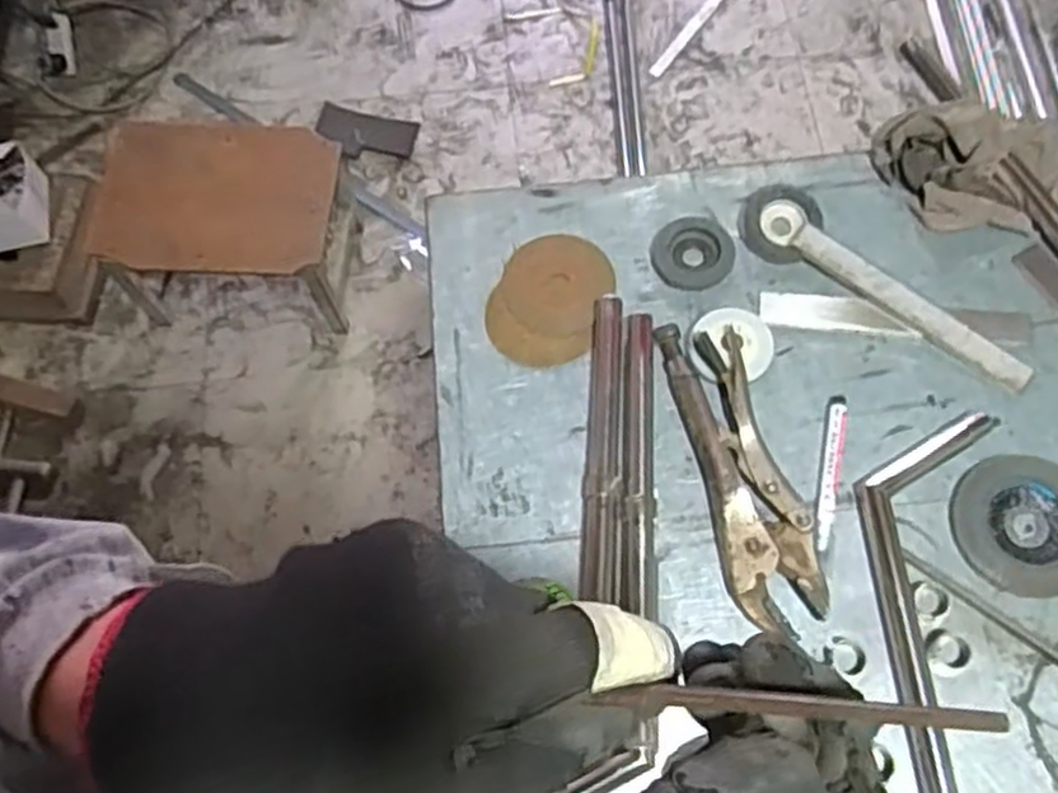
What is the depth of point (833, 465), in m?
0.586
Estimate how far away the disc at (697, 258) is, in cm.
65.4
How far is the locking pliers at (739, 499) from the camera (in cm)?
58.4
